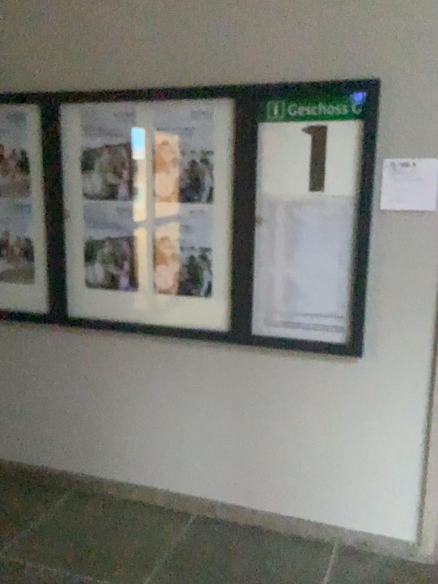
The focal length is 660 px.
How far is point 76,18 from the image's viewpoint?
9.87ft

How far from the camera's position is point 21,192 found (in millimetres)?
3258

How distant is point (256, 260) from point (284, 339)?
0.37 meters

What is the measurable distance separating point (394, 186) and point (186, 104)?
964 mm

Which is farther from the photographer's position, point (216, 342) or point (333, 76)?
point (216, 342)

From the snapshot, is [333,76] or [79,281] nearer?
[333,76]

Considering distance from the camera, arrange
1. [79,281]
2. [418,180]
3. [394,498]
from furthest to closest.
1. [79,281]
2. [394,498]
3. [418,180]

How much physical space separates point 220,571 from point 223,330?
3.37ft

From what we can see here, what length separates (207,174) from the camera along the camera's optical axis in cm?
293

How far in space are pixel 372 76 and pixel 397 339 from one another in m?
1.07

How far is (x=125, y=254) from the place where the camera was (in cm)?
313

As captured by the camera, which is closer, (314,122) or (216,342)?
(314,122)

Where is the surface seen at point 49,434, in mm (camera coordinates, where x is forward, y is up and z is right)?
(3476, -760, -908)

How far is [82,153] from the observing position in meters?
3.11

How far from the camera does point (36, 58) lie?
10.2 ft

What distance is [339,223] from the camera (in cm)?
279

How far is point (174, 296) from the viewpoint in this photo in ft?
10.1

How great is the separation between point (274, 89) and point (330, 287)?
87 cm

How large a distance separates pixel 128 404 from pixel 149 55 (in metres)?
1.66

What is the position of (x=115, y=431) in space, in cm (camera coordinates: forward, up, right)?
(333, -71, -52)

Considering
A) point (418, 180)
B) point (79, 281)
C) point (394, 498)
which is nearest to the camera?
point (418, 180)

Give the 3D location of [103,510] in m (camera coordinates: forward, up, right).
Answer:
(3.17, -1.06, -0.56)

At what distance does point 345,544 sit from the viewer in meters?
2.95
